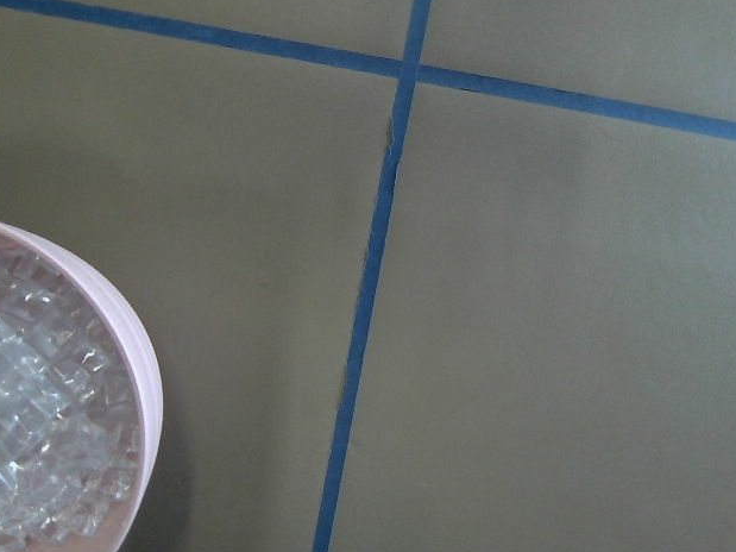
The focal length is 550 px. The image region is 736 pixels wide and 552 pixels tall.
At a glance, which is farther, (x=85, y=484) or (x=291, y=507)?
(x=291, y=507)

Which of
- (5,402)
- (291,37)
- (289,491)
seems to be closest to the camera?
(5,402)

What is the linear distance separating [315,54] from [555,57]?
140 mm

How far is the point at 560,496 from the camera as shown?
1.130 feet

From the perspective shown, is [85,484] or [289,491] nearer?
[85,484]

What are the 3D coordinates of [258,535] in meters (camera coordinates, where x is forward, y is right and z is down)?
(0.348, -0.069, 0.165)

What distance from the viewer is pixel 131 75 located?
323 millimetres

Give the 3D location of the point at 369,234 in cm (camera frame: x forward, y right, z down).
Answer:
(33.1, 0.1, -2.5)

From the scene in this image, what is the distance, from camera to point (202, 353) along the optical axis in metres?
0.338

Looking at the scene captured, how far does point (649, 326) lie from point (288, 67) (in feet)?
0.875

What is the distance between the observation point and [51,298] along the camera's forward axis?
28.4cm

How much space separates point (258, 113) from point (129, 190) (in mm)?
91

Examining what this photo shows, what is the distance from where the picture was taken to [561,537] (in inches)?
13.64

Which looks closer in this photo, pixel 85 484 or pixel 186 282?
pixel 85 484

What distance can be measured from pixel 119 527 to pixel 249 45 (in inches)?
10.46

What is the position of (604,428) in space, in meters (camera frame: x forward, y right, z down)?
(0.340, 0.146, 0.095)

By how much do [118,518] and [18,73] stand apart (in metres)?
0.259

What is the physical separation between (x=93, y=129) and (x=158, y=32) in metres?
0.069

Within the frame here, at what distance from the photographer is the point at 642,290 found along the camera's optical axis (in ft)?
1.091

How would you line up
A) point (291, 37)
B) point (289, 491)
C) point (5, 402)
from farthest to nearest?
point (289, 491), point (291, 37), point (5, 402)

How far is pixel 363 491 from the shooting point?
1.131 feet

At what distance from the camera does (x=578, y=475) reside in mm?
343

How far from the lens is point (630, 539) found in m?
0.346
